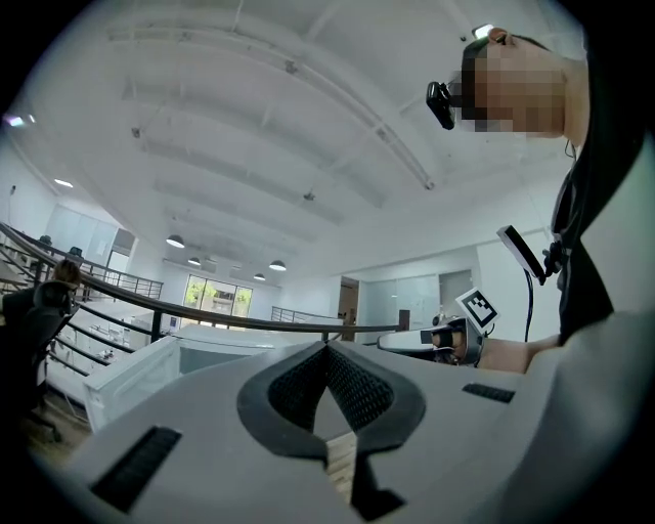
Need the camera-distance difference: the spot at pixel (x=337, y=245) minus the spot at pixel (x=463, y=251). In metres, please. Format: JSON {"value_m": 2.35}
Tell me the distance from the viewpoint to the spot at pixel (x=413, y=162). In metres, please. Format: JSON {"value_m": 1.97}
Checking: how far is the spot at pixel (x=291, y=263) from my camera right now, in metres? Format: JSON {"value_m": 6.30}
Could you tell me how far apart the spot at pixel (x=450, y=252) and the spot at pixel (x=192, y=217) really are, in metres? Format: JSON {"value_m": 6.96}
Between the spot at pixel (x=354, y=297) and the spot at pixel (x=463, y=251), how far is it, in metres? Format: JSON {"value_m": 4.76}
Could you work out the distance between the spot at pixel (x=337, y=245) and the spot at pixel (x=413, y=162), in metres? Format: JSON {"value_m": 2.82}
Between the spot at pixel (x=450, y=252) and the spot at pixel (x=192, y=217), which is nearer the lens? Format: JSON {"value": "spot at pixel (x=450, y=252)"}
What's the depth to the spot at pixel (x=354, y=297), in metres? Format: JSON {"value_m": 6.38}
